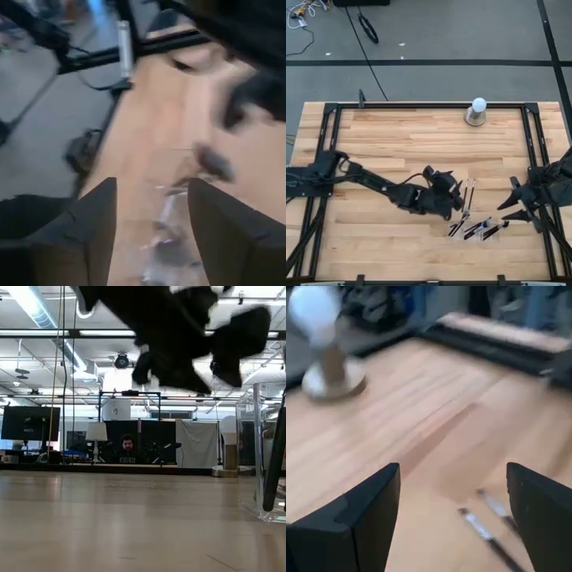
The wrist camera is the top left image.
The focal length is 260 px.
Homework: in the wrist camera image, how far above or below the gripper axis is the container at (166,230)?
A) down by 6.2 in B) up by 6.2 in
A
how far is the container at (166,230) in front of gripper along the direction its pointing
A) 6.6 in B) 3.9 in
A
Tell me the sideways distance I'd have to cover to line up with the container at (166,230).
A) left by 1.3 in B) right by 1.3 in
B
